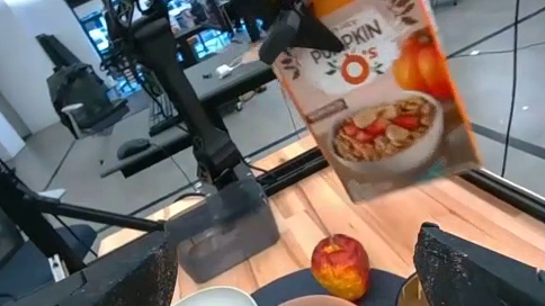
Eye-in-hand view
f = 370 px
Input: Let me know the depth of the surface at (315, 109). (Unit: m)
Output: I'd say 0.503 m.
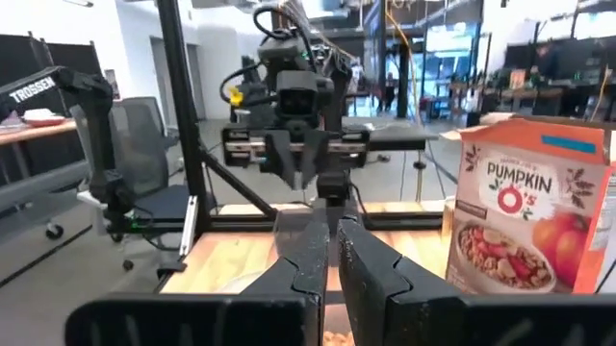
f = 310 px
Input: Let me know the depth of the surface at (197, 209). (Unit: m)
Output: I'd say 0.824 m.
